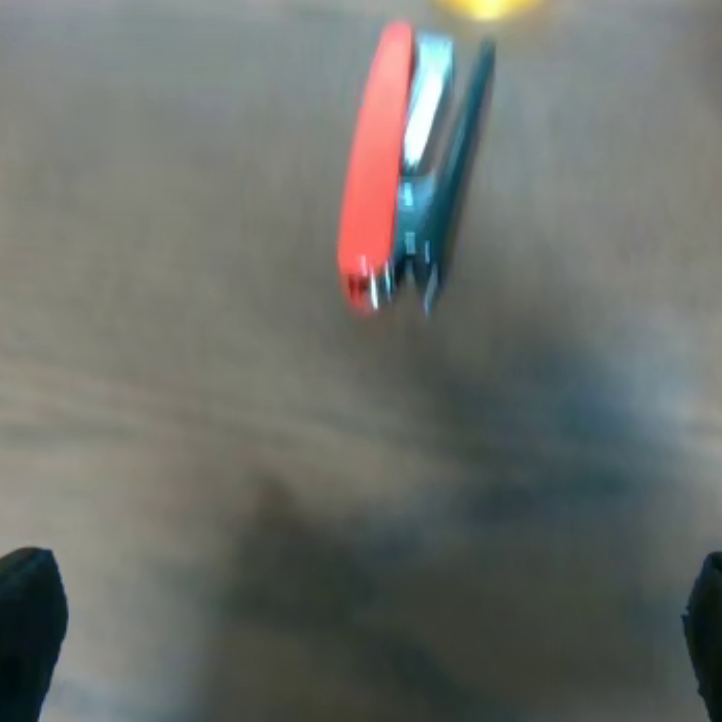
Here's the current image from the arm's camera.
**What advance is still needed to bring the fingertips level with the red stapler, in millimeters? Digits only.**
133

**How far is the red stapler displaced sideways from the gripper fingers, in millimeters?**
right: 10

**How much higher or lower than the tool line is the red stapler, as seen by the wrist camera, in millimeters?**
up: 31

